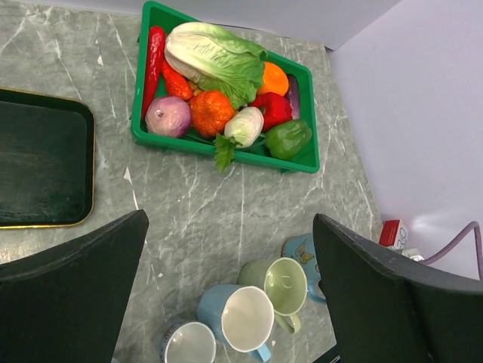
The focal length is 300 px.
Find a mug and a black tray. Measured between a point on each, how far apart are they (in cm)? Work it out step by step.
Mug: at (237, 311), depth ~ 44.0 cm
Black tray: at (47, 132), depth ~ 41.2 cm
Gap in the image plane ~ 37.5 cm
Depth gap = 44.0 - 41.2 = 2.8 cm
Total distance = sqrt(gap in the image plane**2 + depth gap**2) = sqrt(37.5**2 + 2.8**2) = 37.6 cm
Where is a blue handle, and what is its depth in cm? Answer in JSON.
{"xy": [312, 294], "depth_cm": 53.3}
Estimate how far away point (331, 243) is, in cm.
11.9
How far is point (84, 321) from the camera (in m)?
0.093
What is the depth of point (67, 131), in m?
0.426
